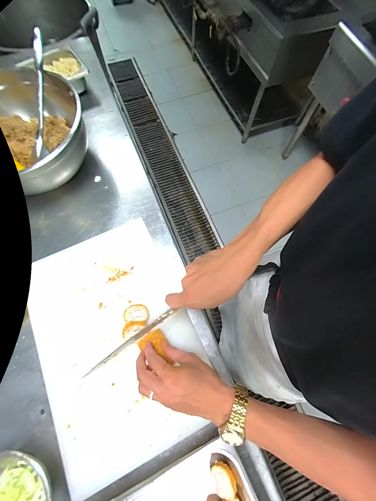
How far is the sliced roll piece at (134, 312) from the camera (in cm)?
42.9
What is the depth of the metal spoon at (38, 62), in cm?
49.8
